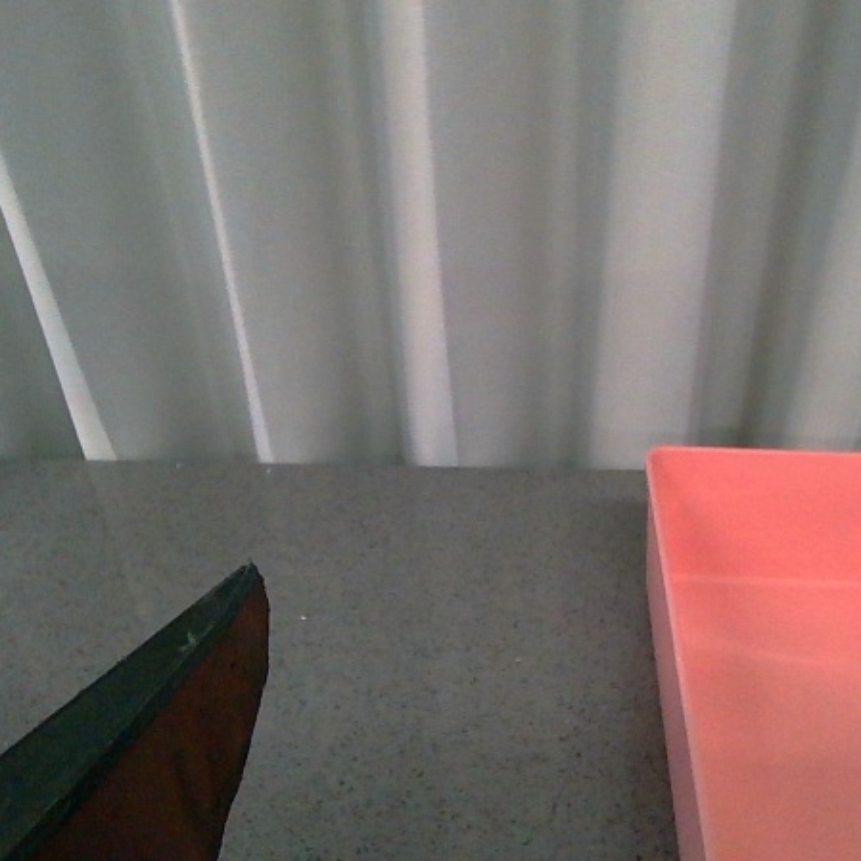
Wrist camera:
gripper centering move for the pink bin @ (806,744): Right 15.8 cm, down 30.2 cm
the pink bin approach-axis distance ahead of gripper: 19.6 cm
